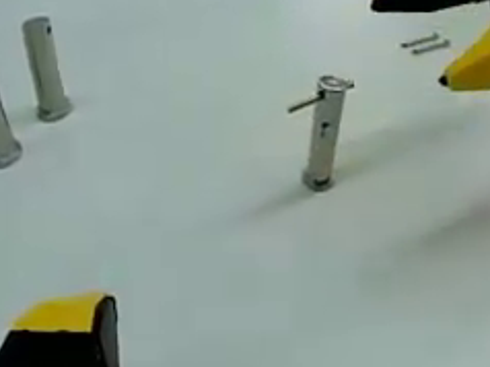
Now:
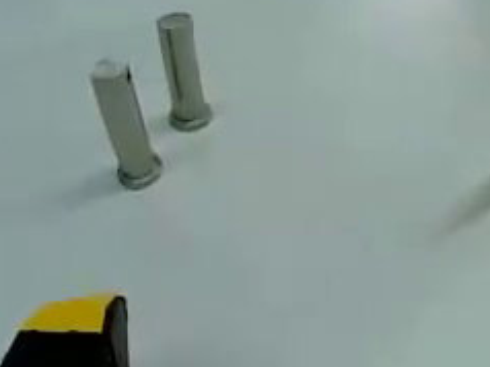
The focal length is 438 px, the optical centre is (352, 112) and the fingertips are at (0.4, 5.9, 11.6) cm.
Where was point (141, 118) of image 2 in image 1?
[2, 108]
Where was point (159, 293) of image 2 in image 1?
[2, 261]
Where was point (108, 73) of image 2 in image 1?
out of view
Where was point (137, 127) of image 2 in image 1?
out of view
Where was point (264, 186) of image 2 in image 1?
[95, 171]
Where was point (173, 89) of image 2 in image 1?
[36, 84]
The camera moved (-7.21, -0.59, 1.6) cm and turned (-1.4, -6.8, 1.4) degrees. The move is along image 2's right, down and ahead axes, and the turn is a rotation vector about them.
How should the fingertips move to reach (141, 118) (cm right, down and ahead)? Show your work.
In image 1: (2, 108)
Lens distortion: too large to triangulate
Depth by eye ≈ 19.3 cm
Right of the camera ≈ -10.2 cm
Down from the camera ≈ 0.3 cm
From the fingertips = (right, down, depth) - fingertips = (-10.2, 0.3, 19.3) - (0.4, 5.9, 11.6) = (-10.6, -5.6, 7.7) cm
Between the fingers? no
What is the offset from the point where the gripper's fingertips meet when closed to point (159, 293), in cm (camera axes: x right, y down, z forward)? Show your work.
In image 1: (2, 261)
Lens distortion: too large to triangulate
Depth by eye ≈ 15.7 cm
Right of the camera ≈ -8.0 cm
Down from the camera ≈ 7.5 cm
From the fingertips = (right, down, depth) - fingertips = (-8.0, 7.5, 15.7) - (0.4, 5.9, 11.6) = (-8.4, 1.6, 4.1) cm
Between the fingers? no
